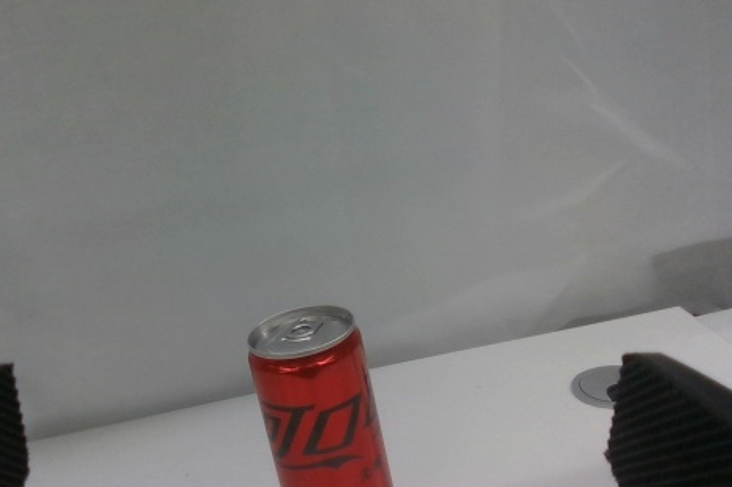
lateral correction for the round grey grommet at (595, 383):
Right
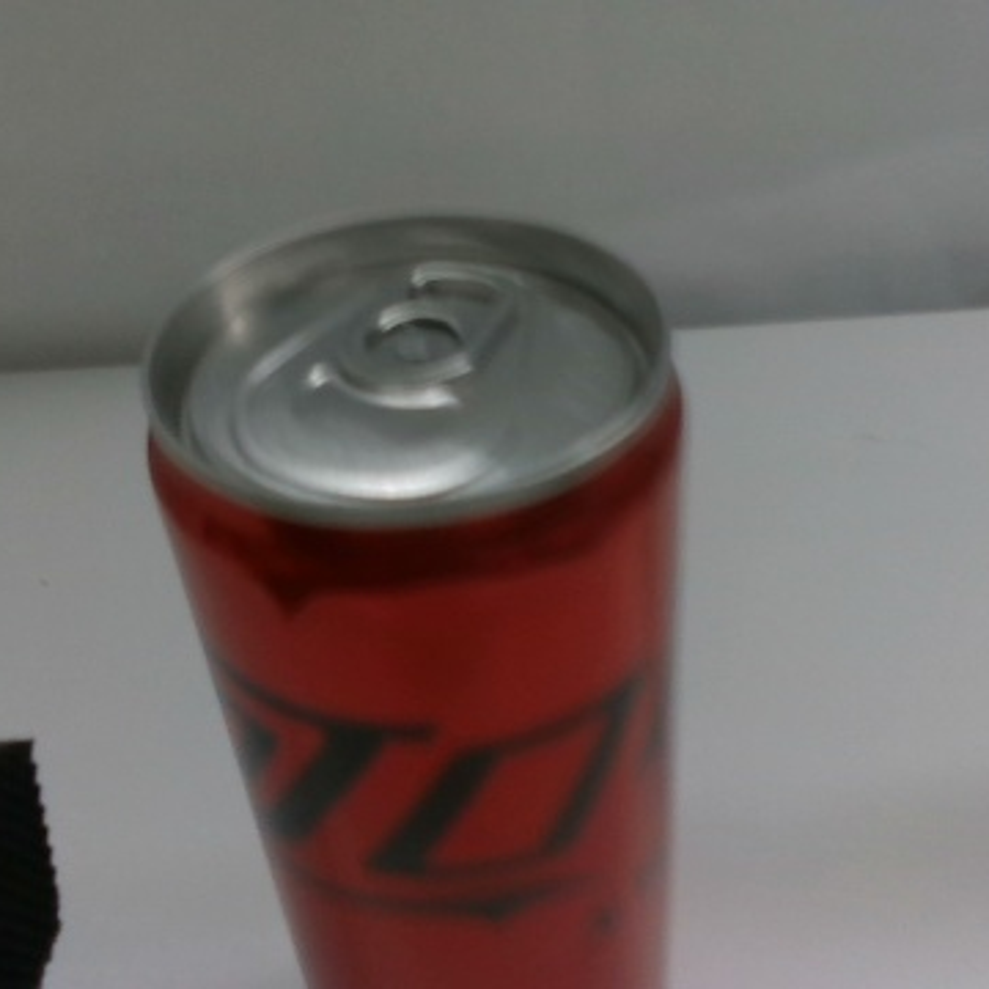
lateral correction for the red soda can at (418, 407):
Left
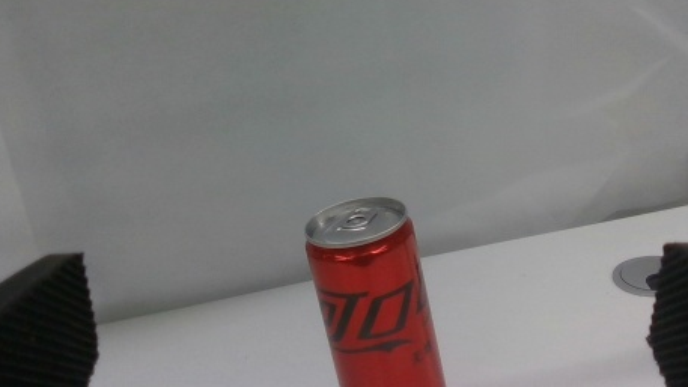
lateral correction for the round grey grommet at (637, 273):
Right
